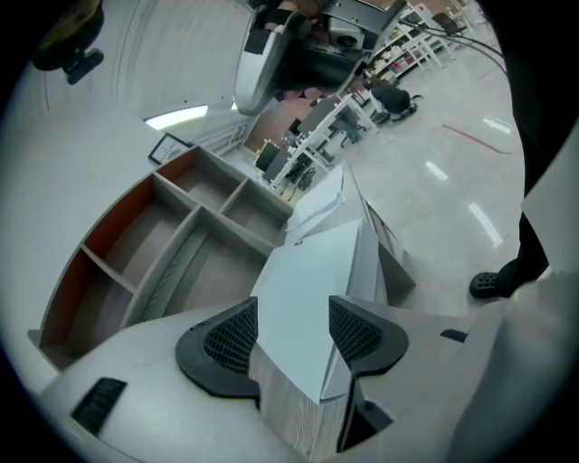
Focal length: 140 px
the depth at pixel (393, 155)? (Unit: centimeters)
125.6 centimeters
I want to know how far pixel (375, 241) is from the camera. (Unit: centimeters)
19.8 centimeters
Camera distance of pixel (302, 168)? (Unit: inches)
154.0 inches
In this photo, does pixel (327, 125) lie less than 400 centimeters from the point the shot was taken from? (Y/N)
Y
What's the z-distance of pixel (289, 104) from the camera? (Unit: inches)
154.9 inches
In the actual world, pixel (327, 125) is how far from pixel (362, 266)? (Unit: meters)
2.738 meters
